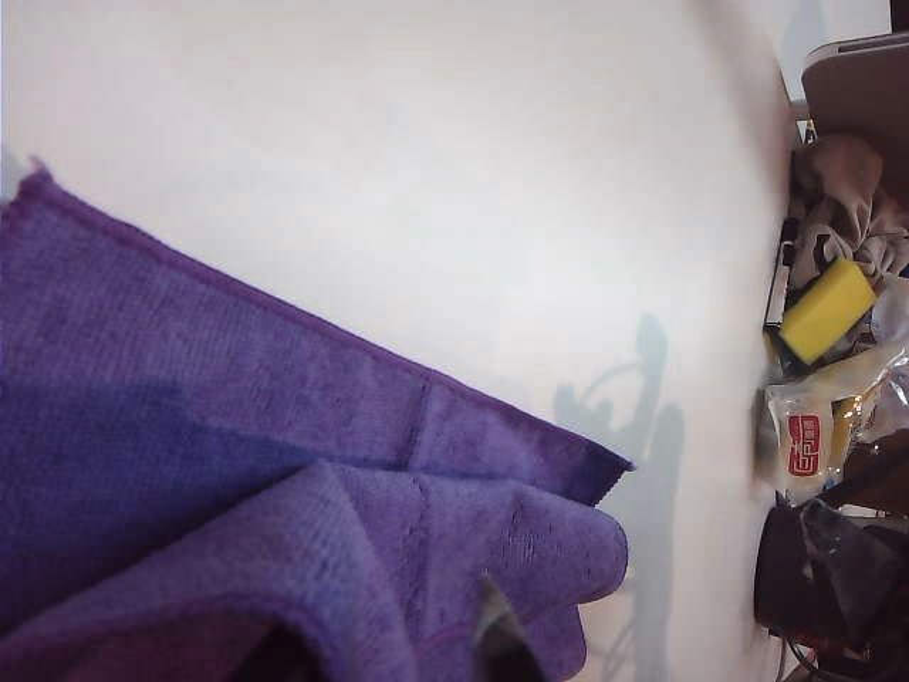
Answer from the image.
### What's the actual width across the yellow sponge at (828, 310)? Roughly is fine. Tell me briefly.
The yellow sponge at (828, 310) measures 7 cm across.

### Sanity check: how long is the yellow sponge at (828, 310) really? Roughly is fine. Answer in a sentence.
The longest visible dimension of the yellow sponge at (828, 310) is 11 cm.

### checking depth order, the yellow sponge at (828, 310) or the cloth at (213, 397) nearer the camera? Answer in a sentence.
Between the yellow sponge at (828, 310) and the cloth at (213, 397), the one more in the foreground is the cloth.

